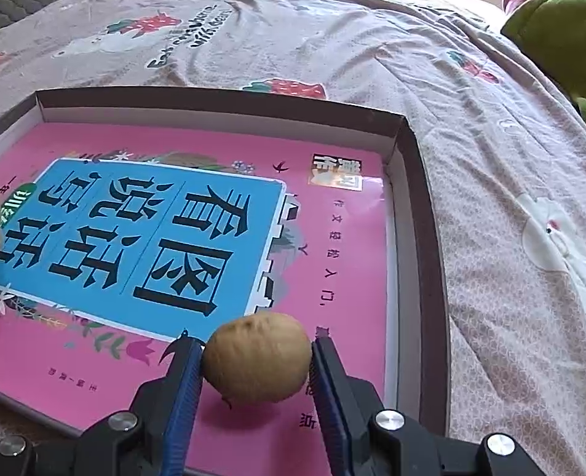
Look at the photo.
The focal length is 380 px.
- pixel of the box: (415, 190)
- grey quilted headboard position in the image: not in frame
